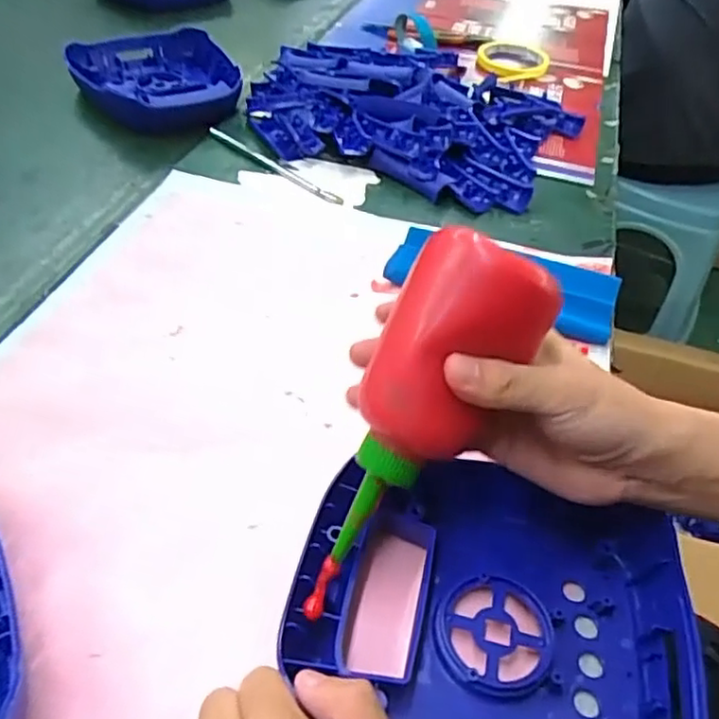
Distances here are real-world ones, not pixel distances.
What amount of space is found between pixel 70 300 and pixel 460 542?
0.321 m

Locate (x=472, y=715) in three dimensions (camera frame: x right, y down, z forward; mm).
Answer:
(51, 159, 287)

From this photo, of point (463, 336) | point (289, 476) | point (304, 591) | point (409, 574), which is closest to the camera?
point (463, 336)

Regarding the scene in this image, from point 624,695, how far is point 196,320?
34.6cm

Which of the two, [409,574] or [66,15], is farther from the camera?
[66,15]

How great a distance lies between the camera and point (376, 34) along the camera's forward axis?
0.867 metres

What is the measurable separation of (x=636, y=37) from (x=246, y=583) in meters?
1.187

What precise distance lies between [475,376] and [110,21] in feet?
3.136

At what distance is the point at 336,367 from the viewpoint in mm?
436

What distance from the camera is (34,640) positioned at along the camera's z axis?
0.299m

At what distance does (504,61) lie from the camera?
83.8cm

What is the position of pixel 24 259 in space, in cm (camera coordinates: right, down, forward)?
(-26.8, -8.0, 51.3)

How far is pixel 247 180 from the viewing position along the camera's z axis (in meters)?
0.601

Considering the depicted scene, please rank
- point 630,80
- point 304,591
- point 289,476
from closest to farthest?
point 304,591
point 289,476
point 630,80

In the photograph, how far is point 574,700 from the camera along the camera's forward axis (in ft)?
0.968

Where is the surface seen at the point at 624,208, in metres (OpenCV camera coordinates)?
(0.524, -0.298, 1.268)

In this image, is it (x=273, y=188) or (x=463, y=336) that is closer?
(x=463, y=336)

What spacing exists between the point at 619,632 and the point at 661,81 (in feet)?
3.804

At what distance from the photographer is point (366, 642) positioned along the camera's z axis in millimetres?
309

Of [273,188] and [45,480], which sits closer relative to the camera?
[45,480]

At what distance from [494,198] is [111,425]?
399mm

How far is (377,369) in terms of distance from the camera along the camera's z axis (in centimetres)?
27.5

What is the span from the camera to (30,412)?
388 mm
